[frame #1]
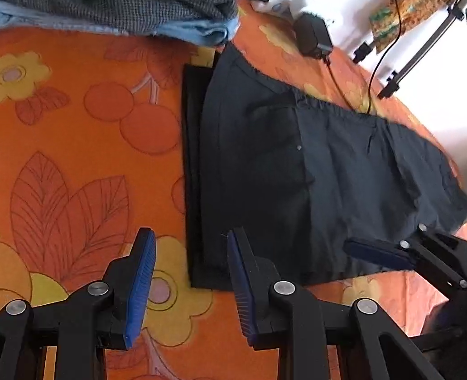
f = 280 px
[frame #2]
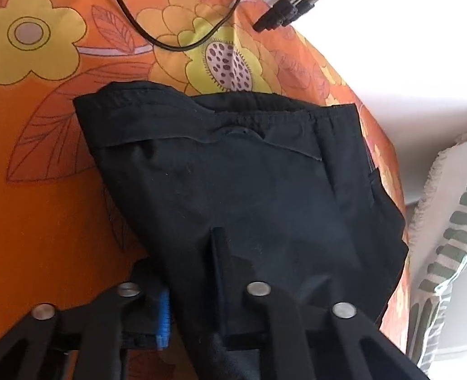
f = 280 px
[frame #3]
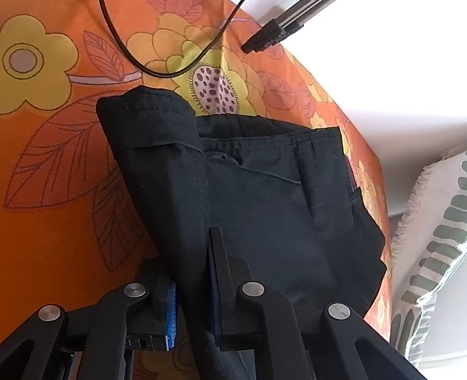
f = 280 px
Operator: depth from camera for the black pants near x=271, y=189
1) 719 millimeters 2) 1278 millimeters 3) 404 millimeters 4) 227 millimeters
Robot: 4
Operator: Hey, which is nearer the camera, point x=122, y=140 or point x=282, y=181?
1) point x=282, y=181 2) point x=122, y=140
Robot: 2
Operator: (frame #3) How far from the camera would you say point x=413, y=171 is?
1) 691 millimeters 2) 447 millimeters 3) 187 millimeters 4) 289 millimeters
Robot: 1
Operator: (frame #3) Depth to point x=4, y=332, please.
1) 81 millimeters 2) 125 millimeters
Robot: 1
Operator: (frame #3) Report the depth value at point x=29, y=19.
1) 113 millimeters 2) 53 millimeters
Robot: 1
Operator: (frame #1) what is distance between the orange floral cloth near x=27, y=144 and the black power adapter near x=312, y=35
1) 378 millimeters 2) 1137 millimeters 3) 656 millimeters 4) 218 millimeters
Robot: 1
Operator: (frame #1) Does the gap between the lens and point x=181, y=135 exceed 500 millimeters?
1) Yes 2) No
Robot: 2
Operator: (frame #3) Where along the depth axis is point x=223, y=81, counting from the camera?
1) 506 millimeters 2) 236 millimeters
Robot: 2
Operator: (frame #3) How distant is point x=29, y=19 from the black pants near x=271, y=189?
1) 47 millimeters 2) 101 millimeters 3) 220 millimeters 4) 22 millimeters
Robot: 3
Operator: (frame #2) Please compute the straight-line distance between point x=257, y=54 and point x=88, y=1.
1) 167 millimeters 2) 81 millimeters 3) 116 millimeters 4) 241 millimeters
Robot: 1
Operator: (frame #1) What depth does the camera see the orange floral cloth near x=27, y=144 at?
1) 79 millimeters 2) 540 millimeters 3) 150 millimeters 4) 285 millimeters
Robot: 3
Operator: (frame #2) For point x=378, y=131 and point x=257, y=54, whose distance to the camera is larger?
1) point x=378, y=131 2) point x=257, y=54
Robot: 1
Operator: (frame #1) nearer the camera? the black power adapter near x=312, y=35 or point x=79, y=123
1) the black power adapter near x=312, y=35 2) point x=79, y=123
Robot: 2
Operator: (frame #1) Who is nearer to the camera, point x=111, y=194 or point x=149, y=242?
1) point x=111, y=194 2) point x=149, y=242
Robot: 2
